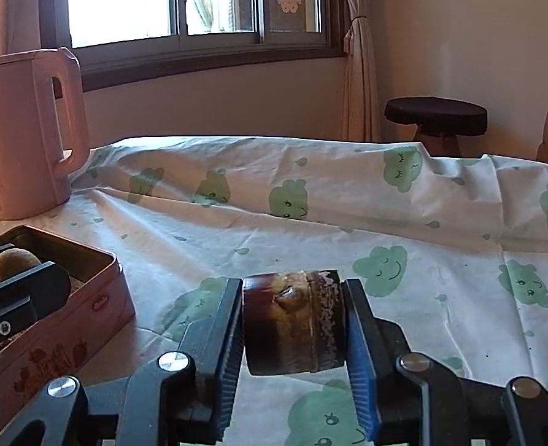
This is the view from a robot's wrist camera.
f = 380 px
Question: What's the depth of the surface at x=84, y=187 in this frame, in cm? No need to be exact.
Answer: The surface at x=84, y=187 sits about 49cm away.

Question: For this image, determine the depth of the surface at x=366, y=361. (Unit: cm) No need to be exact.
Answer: 8cm from the camera.

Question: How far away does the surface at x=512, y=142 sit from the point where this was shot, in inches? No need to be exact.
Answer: The depth is 80in.

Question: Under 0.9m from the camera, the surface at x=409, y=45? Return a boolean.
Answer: False

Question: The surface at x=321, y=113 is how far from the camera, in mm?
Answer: I'd say 2179mm.

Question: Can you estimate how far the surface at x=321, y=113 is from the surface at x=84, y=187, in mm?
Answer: Best guess: 1876mm.

